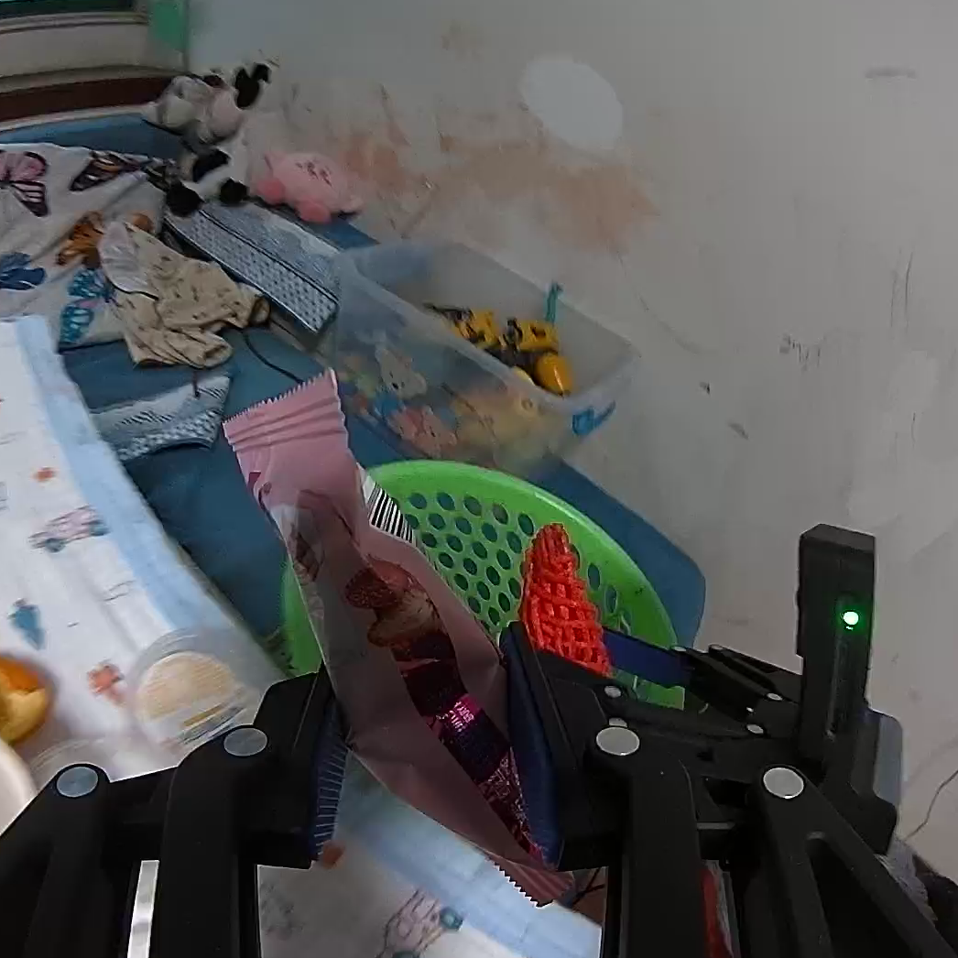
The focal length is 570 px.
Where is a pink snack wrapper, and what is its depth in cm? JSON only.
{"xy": [418, 676], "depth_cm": 10.2}
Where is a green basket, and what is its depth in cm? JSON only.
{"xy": [473, 519], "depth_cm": 44.5}
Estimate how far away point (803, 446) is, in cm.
74.3
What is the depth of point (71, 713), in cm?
21.9
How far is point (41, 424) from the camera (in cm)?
33.5
